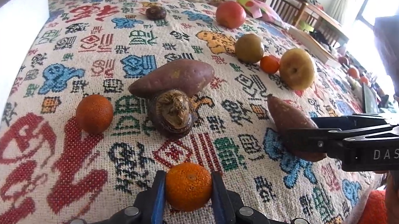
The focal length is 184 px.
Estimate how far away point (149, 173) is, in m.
0.132
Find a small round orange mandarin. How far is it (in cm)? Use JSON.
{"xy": [188, 186], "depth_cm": 10.4}
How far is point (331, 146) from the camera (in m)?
0.103
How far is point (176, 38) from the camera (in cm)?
27.0
